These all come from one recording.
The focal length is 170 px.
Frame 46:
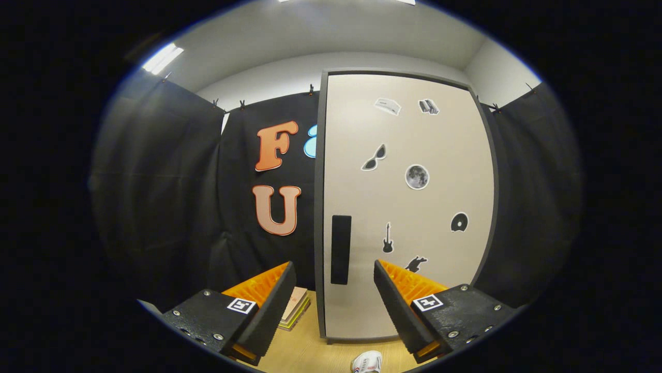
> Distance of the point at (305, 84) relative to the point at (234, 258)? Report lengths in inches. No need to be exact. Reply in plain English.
Straight-line distance, the point at (234, 258) to the point at (305, 84): 54 in.
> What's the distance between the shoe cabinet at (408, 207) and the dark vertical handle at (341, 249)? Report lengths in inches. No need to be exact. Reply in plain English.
Straight-line distance, the shoe cabinet at (408, 207) to the dark vertical handle at (341, 249): 5 in.
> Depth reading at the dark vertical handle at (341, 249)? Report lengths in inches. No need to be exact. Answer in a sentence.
Relative to the camera, the dark vertical handle at (341, 249) sits at a depth of 11 in.
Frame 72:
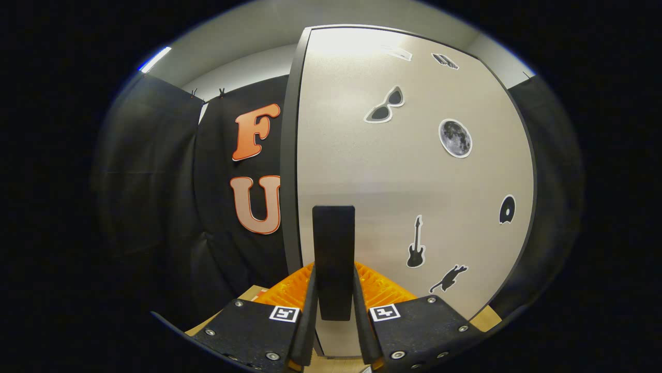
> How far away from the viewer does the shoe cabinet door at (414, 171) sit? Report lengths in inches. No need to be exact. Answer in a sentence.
From the lens, the shoe cabinet door at (414, 171) is about 6 in away.
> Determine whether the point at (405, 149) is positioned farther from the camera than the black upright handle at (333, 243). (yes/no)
Yes
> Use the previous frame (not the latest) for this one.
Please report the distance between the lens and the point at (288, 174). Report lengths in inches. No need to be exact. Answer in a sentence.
The camera depth at the point at (288, 174) is 33 in.
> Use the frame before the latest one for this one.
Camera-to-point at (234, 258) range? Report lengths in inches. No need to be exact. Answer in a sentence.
The point at (234, 258) is at a depth of 33 in.
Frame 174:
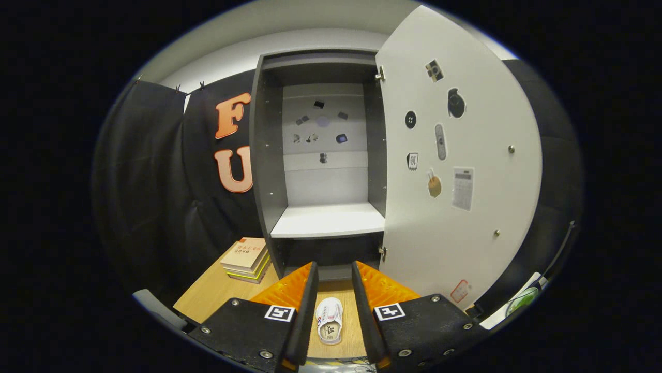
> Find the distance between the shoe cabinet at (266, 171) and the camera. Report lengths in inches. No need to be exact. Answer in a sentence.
The estimated depth of the shoe cabinet at (266, 171) from the camera is 17 in.
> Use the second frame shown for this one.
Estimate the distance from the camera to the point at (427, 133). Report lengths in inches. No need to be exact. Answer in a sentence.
The distance from the camera to the point at (427, 133) is 5 in.
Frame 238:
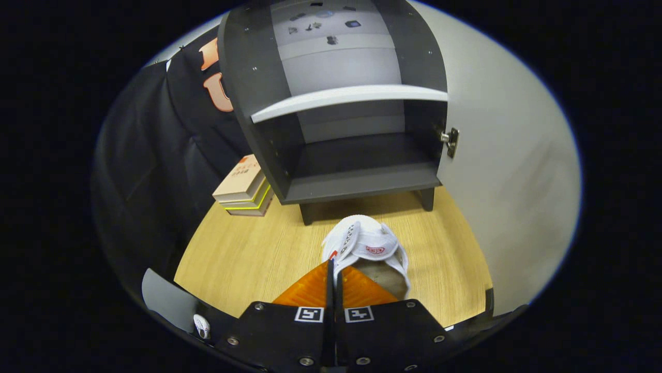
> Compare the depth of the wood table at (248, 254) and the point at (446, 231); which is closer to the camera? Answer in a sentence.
Comparing the wood table at (248, 254) and the point at (446, 231), the smaller distance from the camera belongs to the point at (446, 231).
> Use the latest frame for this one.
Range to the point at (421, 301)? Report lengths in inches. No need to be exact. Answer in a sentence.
Seen from the camera, the point at (421, 301) lies at a depth of 8 in.
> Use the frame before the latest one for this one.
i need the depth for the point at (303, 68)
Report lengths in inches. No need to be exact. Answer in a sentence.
The camera depth at the point at (303, 68) is 15 in.
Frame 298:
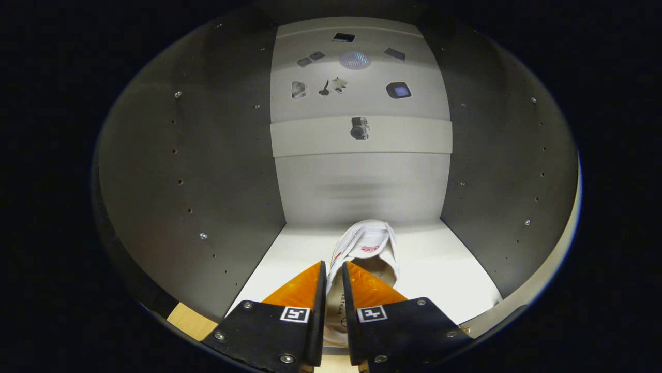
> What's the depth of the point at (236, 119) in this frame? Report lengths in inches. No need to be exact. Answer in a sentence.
The point at (236, 119) appears at a camera distance of 7 in.
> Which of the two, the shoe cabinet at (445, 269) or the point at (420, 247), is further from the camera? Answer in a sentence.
Of the pair the shoe cabinet at (445, 269) and the point at (420, 247), the one farther out is the point at (420, 247).
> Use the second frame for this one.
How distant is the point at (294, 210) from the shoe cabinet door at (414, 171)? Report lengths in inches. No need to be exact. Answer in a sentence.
As the crow flies, the shoe cabinet door at (414, 171) to the point at (294, 210) is 5 in.
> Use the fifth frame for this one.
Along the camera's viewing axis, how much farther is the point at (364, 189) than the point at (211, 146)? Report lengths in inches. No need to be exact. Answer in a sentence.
Taking the point at (211, 146) as the reference, the point at (364, 189) is farther away by 6 in.
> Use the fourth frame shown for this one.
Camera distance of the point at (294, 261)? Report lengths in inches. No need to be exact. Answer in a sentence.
The image puts the point at (294, 261) at a depth of 12 in.
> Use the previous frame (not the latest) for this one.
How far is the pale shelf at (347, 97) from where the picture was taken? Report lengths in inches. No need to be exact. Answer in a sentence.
The distance from the camera to the pale shelf at (347, 97) is 8 in.
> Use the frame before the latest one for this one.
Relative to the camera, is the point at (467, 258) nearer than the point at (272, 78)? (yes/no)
Yes
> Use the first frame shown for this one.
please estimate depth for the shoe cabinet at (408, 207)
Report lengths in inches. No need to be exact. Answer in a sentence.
The camera is separated from the shoe cabinet at (408, 207) by 10 in.
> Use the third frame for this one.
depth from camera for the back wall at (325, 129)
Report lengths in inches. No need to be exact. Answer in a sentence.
The back wall at (325, 129) appears at a camera distance of 25 in.
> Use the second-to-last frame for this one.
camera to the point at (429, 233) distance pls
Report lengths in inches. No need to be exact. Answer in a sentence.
The point at (429, 233) lies at roughly 12 in from the camera.
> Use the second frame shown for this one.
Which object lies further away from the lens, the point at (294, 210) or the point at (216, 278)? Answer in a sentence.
Between the point at (294, 210) and the point at (216, 278), the greater distance from the camera belongs to the point at (216, 278).
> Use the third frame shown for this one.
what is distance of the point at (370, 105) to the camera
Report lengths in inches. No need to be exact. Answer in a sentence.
From where the picture was taken, the point at (370, 105) is about 22 in away.
